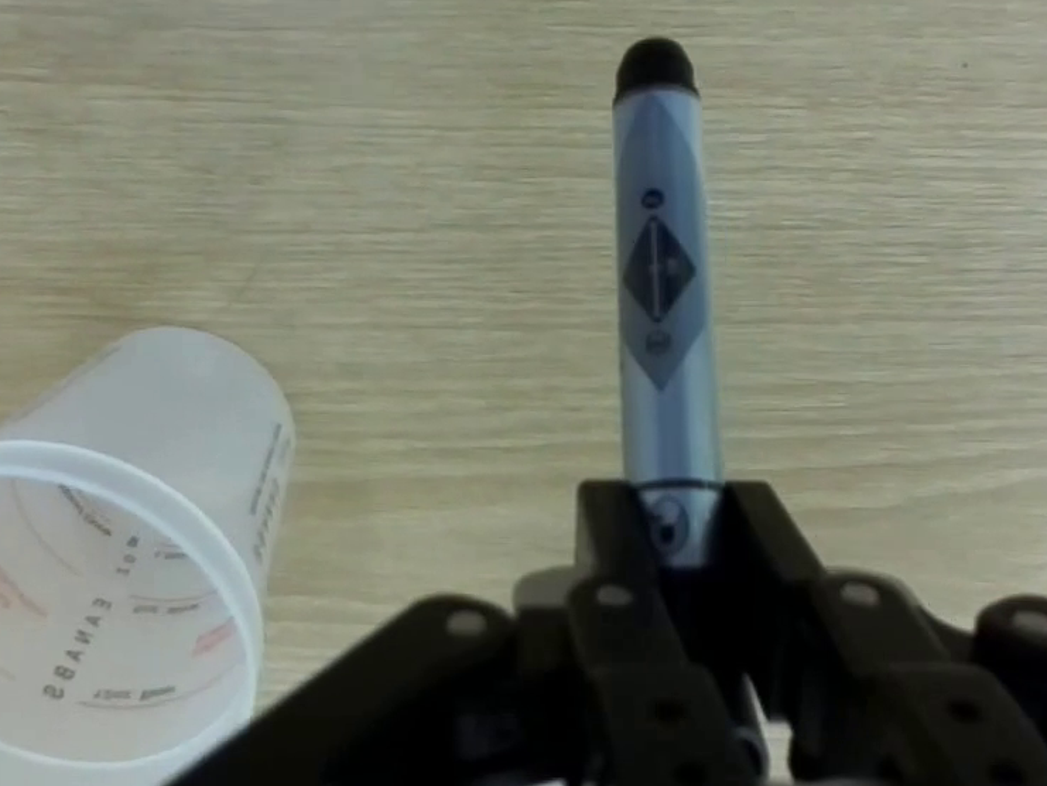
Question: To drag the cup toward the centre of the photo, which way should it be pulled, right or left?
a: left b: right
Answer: b: right

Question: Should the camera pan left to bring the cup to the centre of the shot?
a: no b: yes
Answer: b: yes

